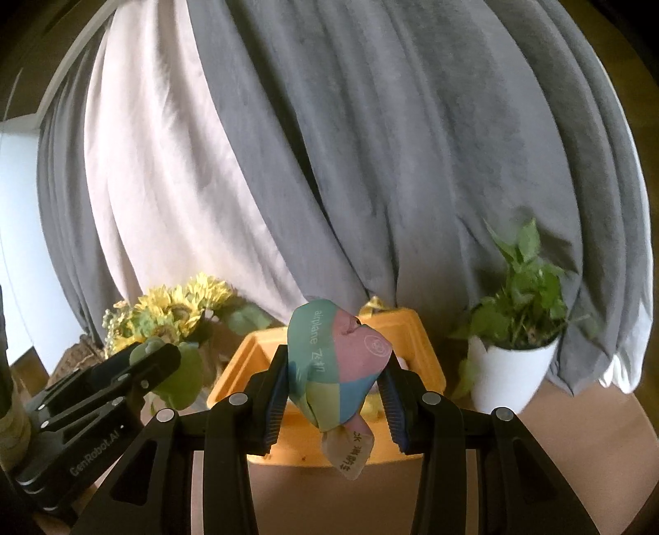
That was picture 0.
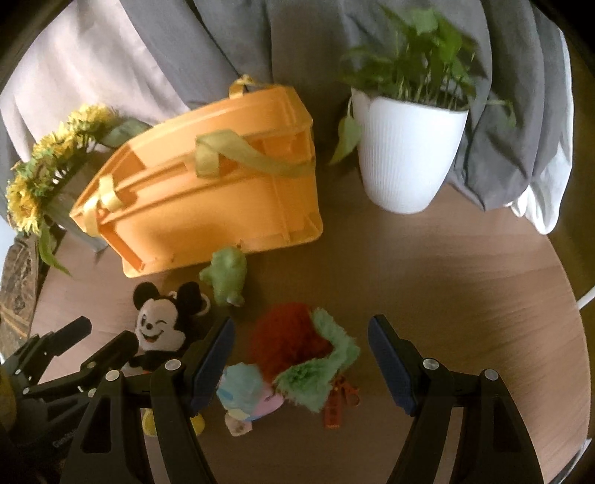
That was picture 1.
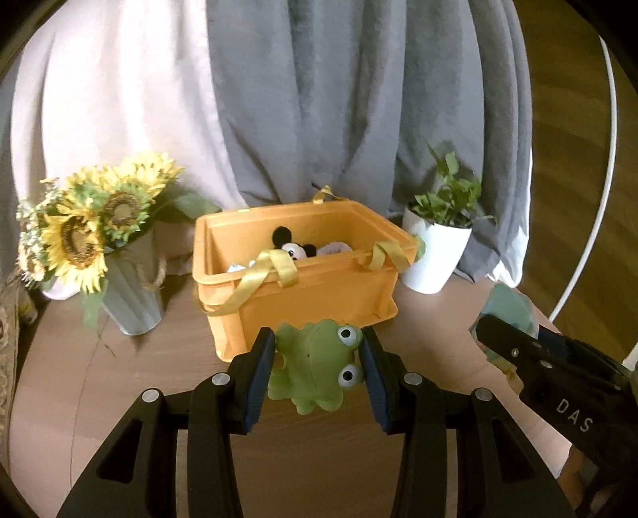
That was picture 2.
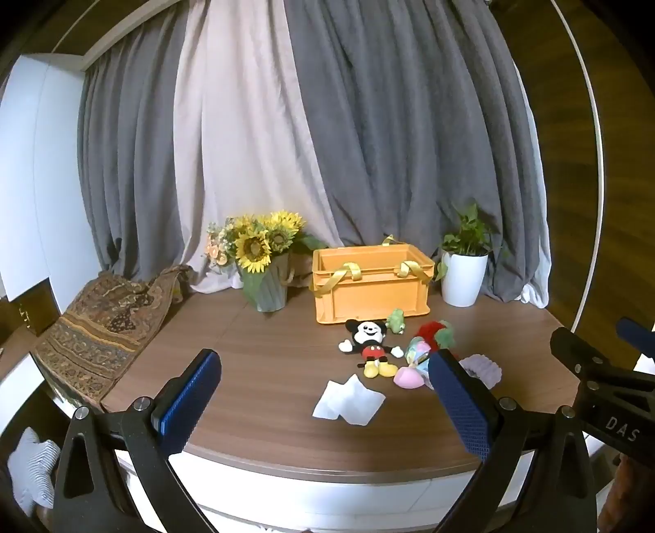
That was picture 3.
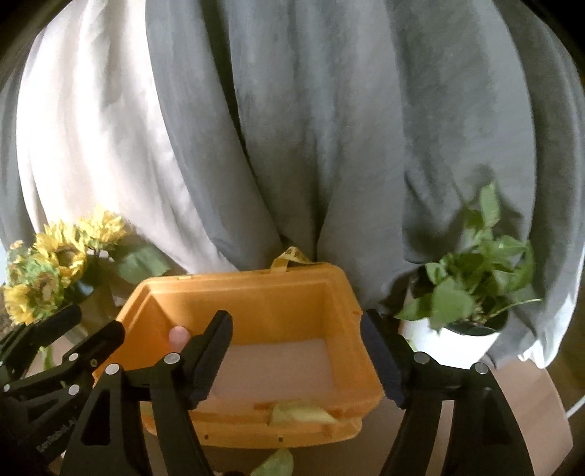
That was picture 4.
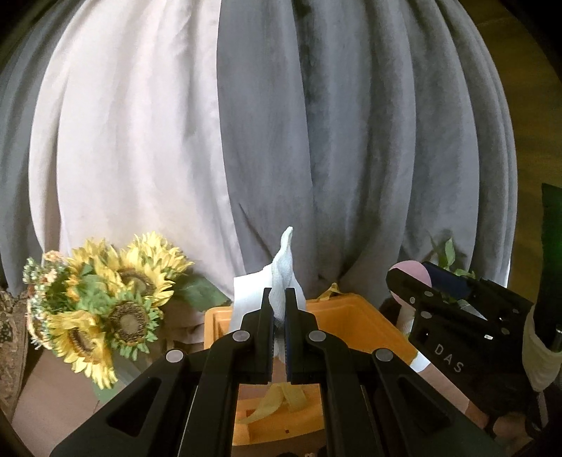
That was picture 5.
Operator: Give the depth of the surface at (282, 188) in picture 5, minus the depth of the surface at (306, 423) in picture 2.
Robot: 3 in
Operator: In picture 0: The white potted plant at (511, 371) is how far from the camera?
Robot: approximately 9 in
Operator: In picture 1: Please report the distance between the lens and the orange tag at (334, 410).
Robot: approximately 6 in
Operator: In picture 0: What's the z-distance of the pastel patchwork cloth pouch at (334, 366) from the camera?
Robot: approximately 4 in
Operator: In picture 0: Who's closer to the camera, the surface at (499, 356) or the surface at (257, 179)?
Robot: the surface at (499, 356)
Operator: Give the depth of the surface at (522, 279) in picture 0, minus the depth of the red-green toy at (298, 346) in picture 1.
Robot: 3 in
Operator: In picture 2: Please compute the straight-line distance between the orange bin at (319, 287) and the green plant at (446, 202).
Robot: approximately 10 in
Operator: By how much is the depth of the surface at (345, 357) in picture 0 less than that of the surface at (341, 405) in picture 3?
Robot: 11 in
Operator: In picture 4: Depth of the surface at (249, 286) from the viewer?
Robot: approximately 11 in
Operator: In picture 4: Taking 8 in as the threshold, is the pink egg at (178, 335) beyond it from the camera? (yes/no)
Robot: yes
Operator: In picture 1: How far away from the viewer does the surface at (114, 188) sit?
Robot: approximately 6 in
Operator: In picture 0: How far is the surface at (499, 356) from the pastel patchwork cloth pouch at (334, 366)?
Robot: approximately 10 in
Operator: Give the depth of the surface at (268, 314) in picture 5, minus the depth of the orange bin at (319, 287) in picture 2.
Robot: -8 in
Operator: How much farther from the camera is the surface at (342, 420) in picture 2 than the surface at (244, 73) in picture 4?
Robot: 2 in
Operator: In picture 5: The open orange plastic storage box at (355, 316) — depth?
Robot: approximately 15 in
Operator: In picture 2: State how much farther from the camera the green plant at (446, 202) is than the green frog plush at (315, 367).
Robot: approximately 10 in
